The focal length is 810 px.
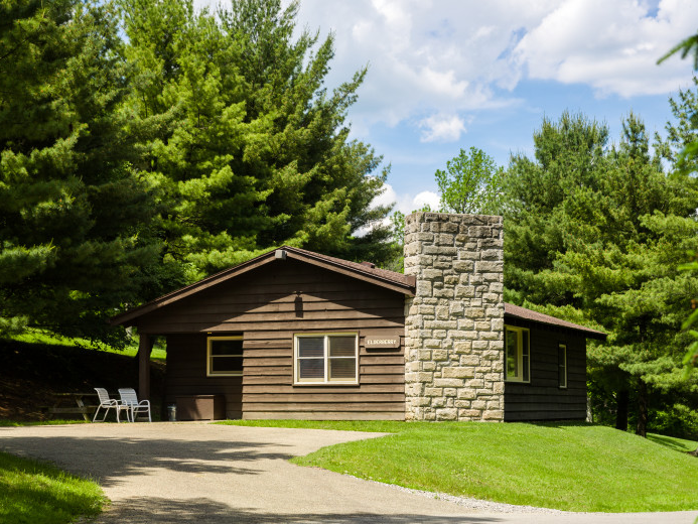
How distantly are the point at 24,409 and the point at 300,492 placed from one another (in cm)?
1390

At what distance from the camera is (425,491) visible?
11181mm

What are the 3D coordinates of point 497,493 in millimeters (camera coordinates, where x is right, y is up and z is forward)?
(2092, -3266, 11487)

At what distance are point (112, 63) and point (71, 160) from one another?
7365mm

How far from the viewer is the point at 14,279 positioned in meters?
16.9

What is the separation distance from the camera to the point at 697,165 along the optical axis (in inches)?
139

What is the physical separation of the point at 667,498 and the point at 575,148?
86.0 ft

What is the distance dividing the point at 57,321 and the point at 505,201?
69.6ft

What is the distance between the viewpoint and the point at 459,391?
1845 centimetres

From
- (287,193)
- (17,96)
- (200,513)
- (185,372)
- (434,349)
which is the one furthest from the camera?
(287,193)

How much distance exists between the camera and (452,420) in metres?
18.4

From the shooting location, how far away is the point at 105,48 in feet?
90.1

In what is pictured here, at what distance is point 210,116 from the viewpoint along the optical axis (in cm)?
2948

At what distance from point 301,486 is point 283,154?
82.0 feet

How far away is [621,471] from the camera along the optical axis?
15140mm

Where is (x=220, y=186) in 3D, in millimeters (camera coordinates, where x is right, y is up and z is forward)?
(-4435, 2582, 28113)

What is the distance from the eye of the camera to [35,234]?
1944 centimetres

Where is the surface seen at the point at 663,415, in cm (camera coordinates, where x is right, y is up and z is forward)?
(1566, -766, 4041)

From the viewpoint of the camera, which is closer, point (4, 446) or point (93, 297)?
point (4, 446)

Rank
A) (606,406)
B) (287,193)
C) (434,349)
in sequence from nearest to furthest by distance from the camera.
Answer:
(434,349), (287,193), (606,406)

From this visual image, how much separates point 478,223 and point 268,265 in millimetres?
5210

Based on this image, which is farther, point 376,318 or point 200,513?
point 376,318
